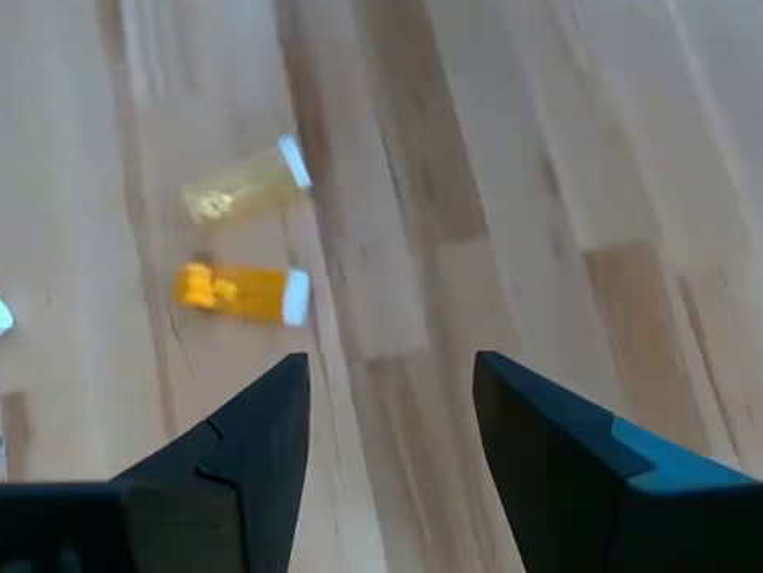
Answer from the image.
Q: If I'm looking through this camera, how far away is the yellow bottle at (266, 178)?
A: 285 mm
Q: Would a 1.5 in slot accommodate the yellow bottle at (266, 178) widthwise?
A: Yes
